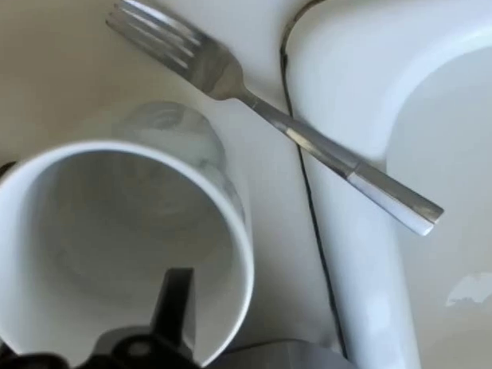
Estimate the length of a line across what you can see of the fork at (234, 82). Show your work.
Physical size ≈ 20.4 cm
Opposite edges: (116, 2), (436, 220)
Size in the image = √((436 - 116)² + (220 - 2)²) = 387 px
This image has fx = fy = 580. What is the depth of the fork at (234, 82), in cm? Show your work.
Depth = focal length · physical size / size in the image = 580 · 20.4 / 387 = 30.6 cm
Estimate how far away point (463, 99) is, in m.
0.499
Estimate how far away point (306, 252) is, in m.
0.353
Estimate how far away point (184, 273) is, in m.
0.151
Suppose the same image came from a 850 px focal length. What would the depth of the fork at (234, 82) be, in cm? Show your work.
Depth = focal length · physical size / size in the image = 850 · 20.4 / 387 = 44.8 cm
